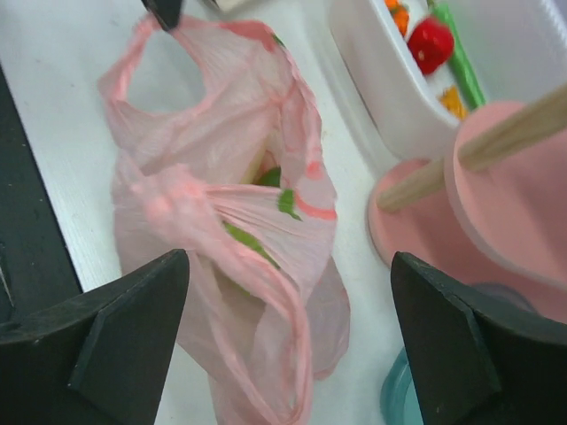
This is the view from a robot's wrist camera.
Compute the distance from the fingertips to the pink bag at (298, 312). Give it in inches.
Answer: about 2.3 inches
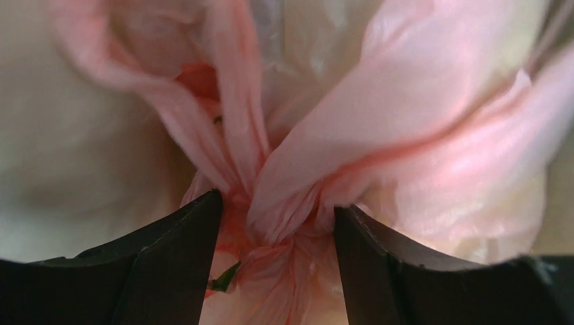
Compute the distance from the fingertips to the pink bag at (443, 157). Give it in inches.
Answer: about 3.2 inches
